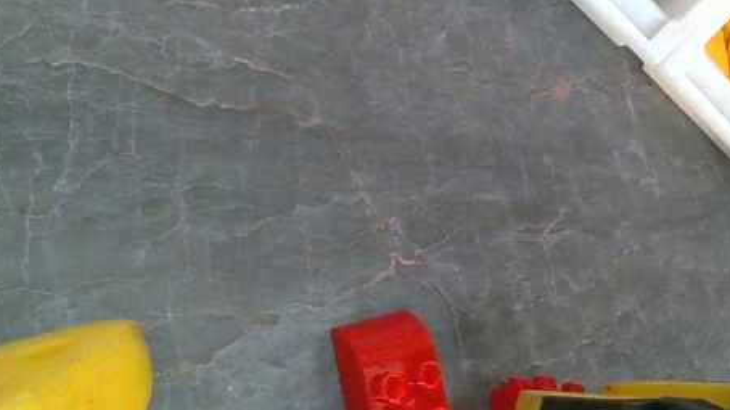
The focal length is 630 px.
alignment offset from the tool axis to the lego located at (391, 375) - left by 2.1 cm; down by 10.4 cm
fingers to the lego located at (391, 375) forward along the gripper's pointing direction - 8.8 cm
